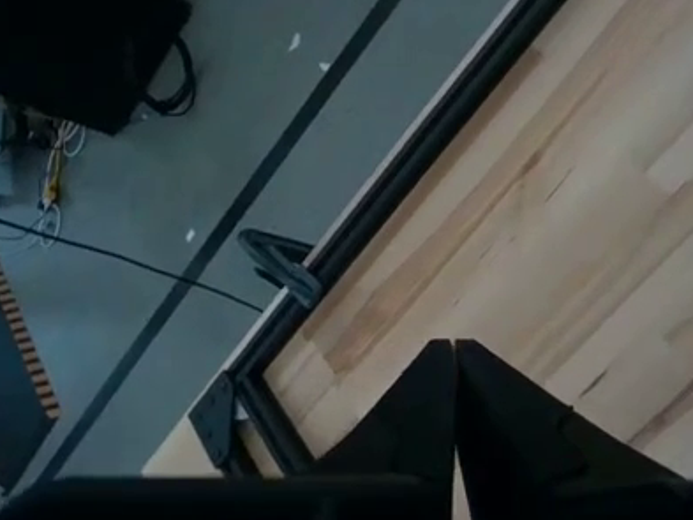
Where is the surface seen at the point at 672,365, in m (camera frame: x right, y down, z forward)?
(0.196, 0.064, 0.322)

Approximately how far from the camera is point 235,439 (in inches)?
19.99

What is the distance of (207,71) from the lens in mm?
2041

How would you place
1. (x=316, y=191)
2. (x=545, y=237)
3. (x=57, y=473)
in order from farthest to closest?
(x=57, y=473) → (x=316, y=191) → (x=545, y=237)

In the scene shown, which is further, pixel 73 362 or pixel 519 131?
pixel 73 362

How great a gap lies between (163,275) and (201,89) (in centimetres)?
65.5

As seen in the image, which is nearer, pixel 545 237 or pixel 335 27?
pixel 545 237

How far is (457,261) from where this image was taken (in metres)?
0.42

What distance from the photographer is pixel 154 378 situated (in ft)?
6.28

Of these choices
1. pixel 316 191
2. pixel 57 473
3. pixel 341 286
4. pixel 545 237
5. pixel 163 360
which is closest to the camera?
pixel 545 237

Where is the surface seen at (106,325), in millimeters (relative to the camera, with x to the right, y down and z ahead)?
(-847, 235, 2125)

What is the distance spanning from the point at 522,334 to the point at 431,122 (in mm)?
176

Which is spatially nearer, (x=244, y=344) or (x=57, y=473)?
(x=244, y=344)

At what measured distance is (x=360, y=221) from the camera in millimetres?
469

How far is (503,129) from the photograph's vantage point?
42.1 cm

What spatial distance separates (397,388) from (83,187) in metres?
2.56

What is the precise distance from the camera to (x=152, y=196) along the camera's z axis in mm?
2108

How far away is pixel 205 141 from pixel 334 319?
5.331 feet

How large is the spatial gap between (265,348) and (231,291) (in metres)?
1.30

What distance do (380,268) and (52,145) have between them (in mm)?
2476

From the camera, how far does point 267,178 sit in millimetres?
1765

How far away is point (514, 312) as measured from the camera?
1.280 ft

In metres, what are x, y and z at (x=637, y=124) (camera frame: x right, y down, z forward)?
(0.193, -0.090, 0.361)
